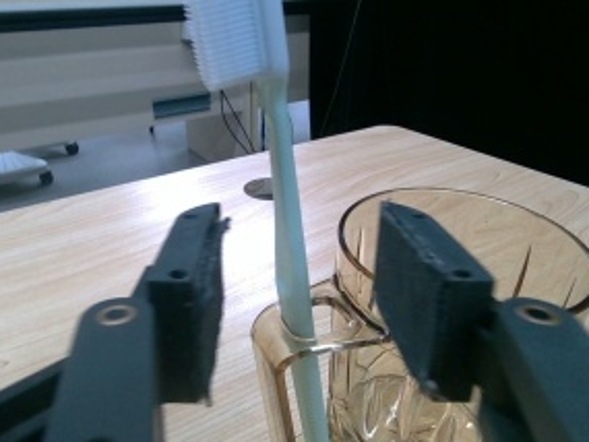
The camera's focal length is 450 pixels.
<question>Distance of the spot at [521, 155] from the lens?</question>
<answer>1.29 m</answer>
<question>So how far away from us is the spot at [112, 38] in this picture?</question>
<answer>1.30 m</answer>
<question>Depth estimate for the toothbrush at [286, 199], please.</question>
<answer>0.10 m</answer>
